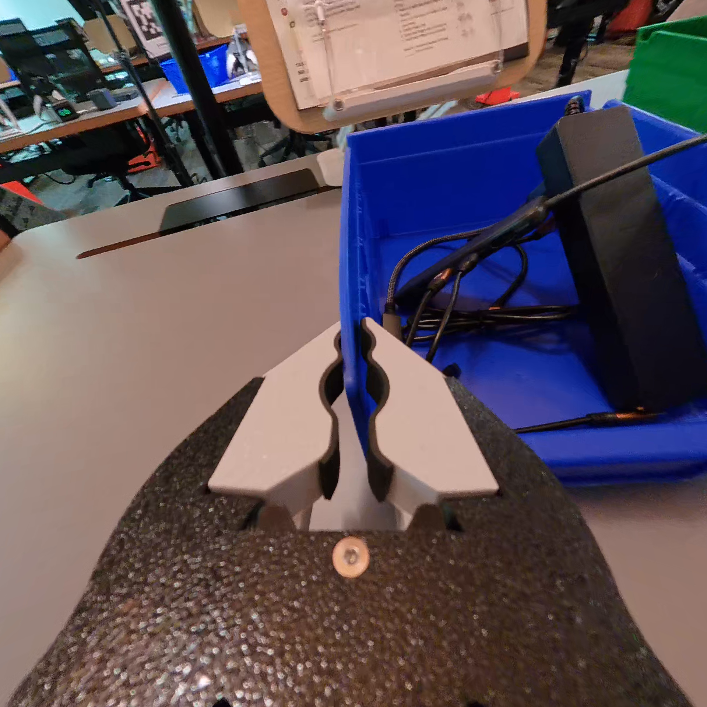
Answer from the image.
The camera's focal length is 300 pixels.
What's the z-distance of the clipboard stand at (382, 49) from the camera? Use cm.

33 centimetres

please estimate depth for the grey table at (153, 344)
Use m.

0.29 metres

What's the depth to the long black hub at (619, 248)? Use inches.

6 inches

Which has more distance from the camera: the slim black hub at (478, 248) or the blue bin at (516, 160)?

the blue bin

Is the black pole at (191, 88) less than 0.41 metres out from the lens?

no

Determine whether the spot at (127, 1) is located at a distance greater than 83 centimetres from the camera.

yes

